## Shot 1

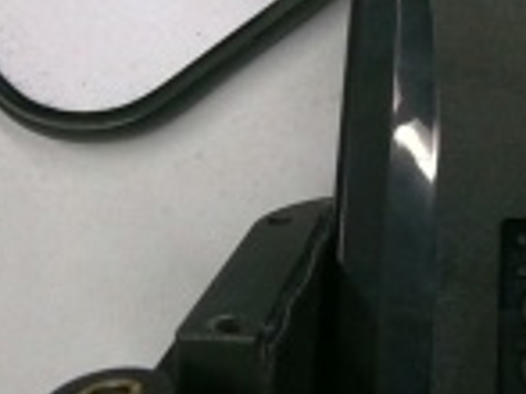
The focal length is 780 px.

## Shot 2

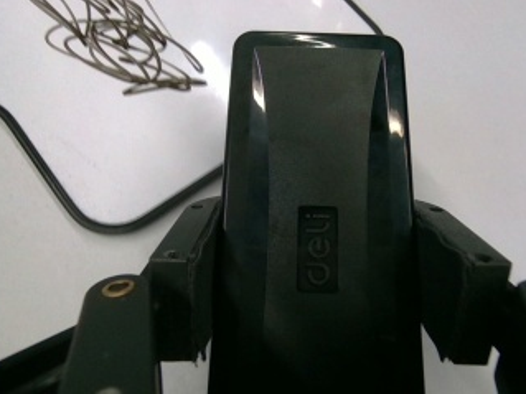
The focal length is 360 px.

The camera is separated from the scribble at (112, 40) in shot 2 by 155 mm.
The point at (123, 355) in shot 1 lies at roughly 115 mm from the camera.
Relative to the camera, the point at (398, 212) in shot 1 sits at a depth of 80 mm.
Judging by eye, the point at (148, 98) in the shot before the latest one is 122 mm from the camera.
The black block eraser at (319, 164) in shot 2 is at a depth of 82 mm.
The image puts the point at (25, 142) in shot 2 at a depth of 137 mm.
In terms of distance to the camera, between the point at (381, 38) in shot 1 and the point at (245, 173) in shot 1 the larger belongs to the point at (245, 173) in shot 1.
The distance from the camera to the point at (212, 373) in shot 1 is 66 mm.
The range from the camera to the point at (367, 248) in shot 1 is 80 mm.
